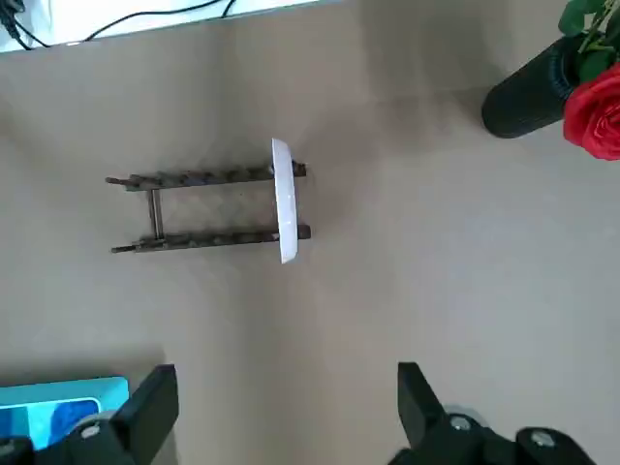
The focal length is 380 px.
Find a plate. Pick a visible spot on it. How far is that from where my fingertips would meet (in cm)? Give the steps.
Where the fingertips would meet: pixel (290, 365), depth ≈ 15.6 cm
Plate: pixel (285, 200), depth ≈ 48.1 cm
Ahead = object depth - fingertip depth = 48.1 - 15.6 = 32.5 cm
Right of the fingertips ≈ -2.5 cm
Down from the fingertips ≈ -9.8 cm
Total distance = sqrt(ahead^2 + right^2 + down^2) = sqrt(32.5^2 + (-2.5)^2 + (-9.8)^2) = 34.0 cm
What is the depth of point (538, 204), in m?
0.646
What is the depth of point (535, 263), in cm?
65.1
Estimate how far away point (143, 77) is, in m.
0.647
